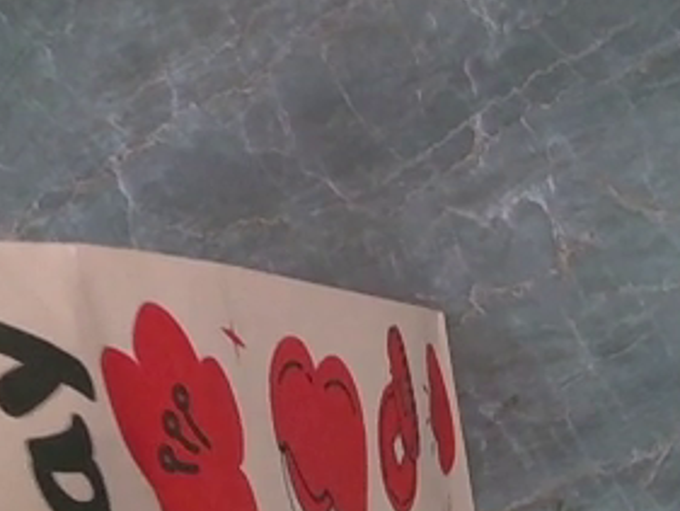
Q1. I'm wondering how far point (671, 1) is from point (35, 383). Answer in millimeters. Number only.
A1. 271

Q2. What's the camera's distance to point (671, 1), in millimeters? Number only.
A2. 314

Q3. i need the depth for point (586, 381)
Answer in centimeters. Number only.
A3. 30.8

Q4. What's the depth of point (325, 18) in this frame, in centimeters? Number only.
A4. 34.8

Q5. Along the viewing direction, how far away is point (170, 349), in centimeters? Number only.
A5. 13.4

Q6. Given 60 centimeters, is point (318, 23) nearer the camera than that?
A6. Yes

